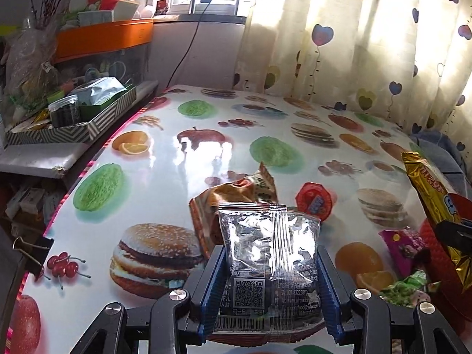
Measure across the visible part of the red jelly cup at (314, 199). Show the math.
True size ≈ 4.5 cm
Edge pixels: (297, 192), (332, 207)
Apparent size = √((332 - 297)² + (207 - 192)²) = 38 px
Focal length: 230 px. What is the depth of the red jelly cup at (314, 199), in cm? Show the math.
Depth = focal length × true size / apparent size = 230 × 4.5 / 38 = 27.2 cm
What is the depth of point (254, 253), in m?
0.107
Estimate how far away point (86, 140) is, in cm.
30.4
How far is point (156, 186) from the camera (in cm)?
25.8
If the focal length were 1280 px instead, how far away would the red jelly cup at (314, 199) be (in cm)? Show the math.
Depth = focal length × true size / apparent size = 1280 × 4.5 / 38 = 151.6 cm
